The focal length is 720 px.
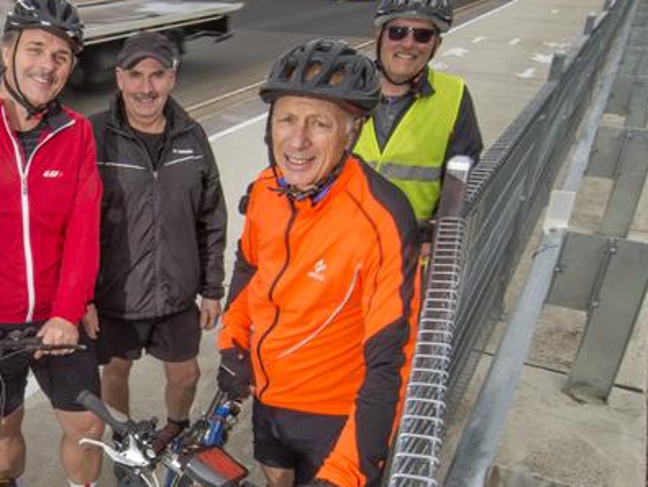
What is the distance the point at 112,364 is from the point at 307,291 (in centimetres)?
150

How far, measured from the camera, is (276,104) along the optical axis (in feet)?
7.40

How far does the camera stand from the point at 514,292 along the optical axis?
18.1ft

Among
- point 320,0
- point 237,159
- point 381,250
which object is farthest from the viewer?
point 320,0

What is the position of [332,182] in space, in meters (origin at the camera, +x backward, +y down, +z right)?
(-2.19, -0.18, 0.02)

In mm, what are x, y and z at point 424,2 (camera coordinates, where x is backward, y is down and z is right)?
(-3451, -1150, 473)

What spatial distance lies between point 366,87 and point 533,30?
17.9 meters

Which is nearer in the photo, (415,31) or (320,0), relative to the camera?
(415,31)

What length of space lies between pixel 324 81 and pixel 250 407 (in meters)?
2.55

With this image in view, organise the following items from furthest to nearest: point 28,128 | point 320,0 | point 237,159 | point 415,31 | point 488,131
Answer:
point 320,0
point 488,131
point 237,159
point 415,31
point 28,128

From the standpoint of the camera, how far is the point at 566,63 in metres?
4.97

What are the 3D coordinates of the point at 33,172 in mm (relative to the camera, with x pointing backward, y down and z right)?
(-2590, -261, -1075)

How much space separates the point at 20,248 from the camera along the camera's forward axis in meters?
2.66

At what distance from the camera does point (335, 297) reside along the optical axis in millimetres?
2220

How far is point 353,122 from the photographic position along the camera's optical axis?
2256 millimetres

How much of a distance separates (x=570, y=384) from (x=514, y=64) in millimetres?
10992

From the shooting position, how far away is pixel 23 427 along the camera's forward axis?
3.88 m

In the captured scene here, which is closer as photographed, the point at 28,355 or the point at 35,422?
the point at 28,355

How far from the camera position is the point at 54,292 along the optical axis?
2.81 meters

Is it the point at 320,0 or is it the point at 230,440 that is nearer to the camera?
the point at 230,440

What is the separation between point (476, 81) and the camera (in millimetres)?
12615

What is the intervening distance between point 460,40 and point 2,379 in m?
15.7

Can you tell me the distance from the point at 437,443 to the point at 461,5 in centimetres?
2479
